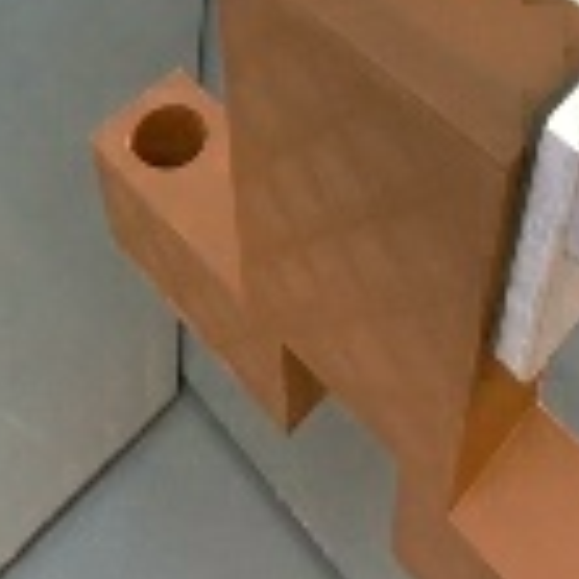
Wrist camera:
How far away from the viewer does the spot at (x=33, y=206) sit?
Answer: Roughly 403 mm from the viewpoint.
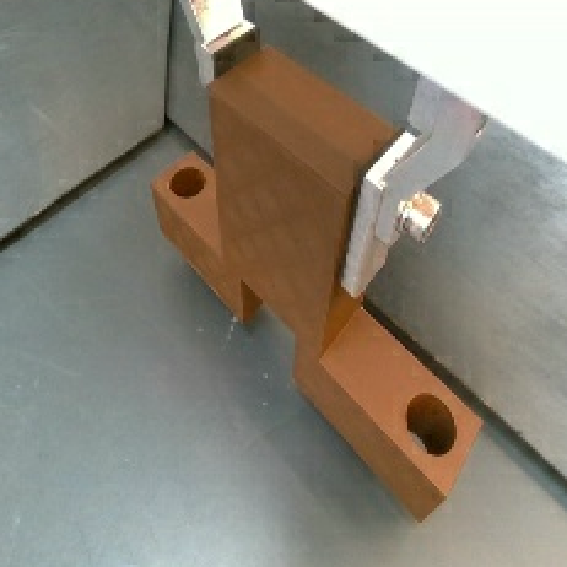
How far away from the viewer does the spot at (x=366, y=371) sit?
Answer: Roughly 173 mm from the viewpoint.
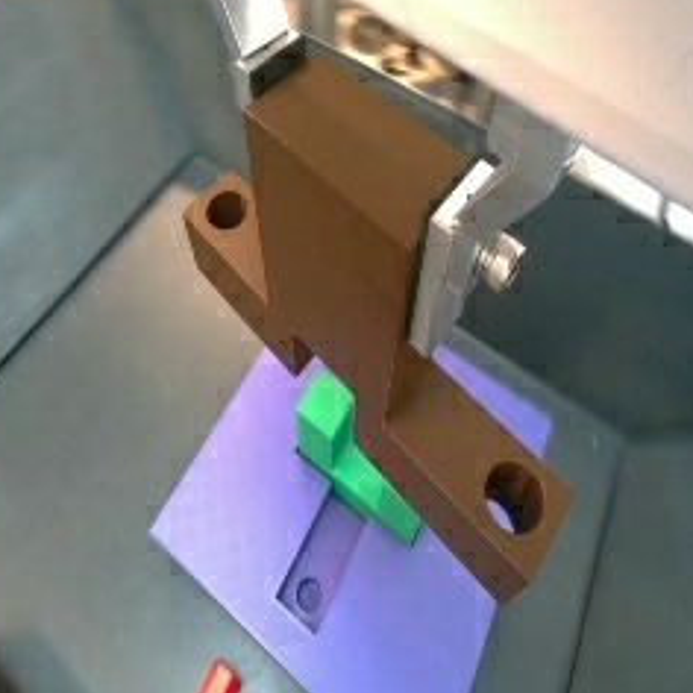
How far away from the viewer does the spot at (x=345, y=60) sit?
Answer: Roughly 415 mm from the viewpoint.
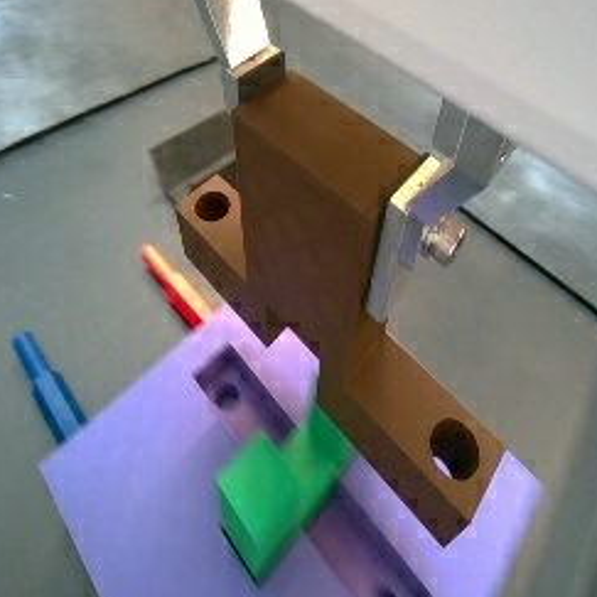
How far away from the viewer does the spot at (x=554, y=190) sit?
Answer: Roughly 488 mm from the viewpoint.
